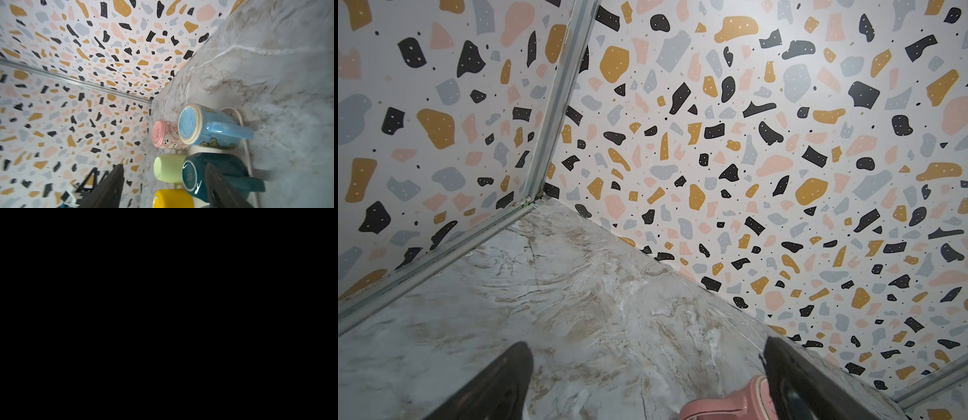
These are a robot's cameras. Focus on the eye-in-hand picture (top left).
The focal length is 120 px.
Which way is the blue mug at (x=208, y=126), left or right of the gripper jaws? right
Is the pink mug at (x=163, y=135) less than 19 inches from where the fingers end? yep
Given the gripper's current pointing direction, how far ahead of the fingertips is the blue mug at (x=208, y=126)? 4.4 inches
